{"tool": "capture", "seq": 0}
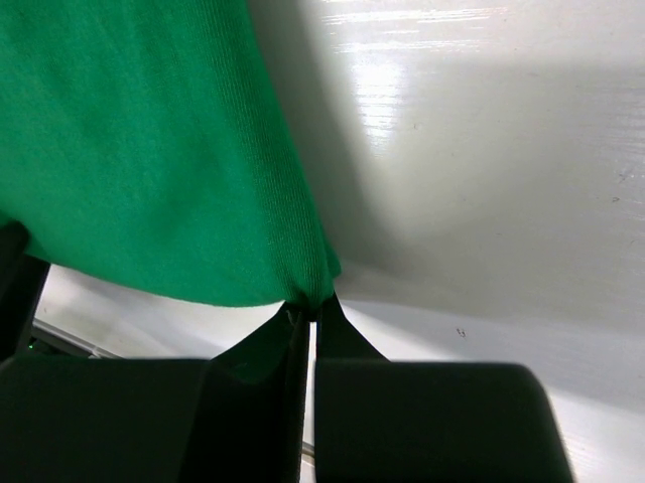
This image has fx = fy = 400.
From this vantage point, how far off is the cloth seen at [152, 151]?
12.3 cm.
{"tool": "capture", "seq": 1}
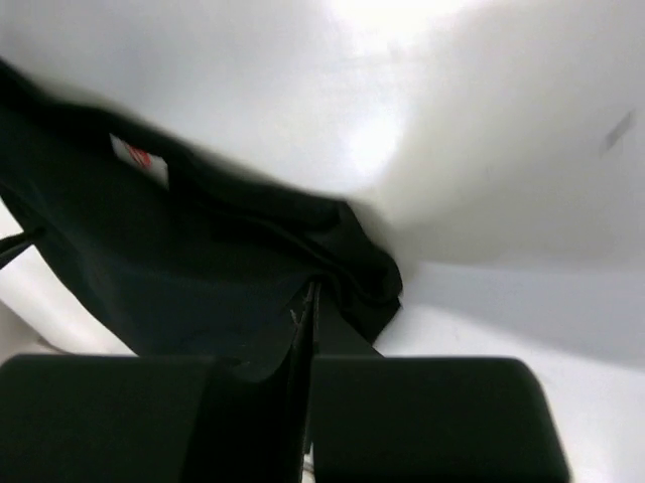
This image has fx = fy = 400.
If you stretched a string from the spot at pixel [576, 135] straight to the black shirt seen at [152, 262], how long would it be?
14.9 cm.
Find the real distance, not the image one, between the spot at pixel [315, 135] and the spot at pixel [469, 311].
8.1 cm.
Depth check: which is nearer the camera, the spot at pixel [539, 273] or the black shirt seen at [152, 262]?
The spot at pixel [539, 273].
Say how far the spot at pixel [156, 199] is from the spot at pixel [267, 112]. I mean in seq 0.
6.2 cm.
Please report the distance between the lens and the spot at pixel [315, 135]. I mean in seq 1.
12.1 cm.
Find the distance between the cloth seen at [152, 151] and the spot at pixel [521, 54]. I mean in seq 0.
10.5 cm.
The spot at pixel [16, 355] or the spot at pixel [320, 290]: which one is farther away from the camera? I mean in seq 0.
The spot at pixel [16, 355].
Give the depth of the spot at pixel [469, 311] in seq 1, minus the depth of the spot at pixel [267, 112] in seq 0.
4.1 cm.
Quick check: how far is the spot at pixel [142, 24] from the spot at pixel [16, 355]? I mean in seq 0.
22.0 cm.
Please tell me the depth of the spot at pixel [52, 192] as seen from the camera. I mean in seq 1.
16.7 cm.
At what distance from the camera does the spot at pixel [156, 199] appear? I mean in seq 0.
13.7 cm.
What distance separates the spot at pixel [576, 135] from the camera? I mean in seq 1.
8.7 cm.
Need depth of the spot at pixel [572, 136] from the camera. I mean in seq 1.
8.8 cm.
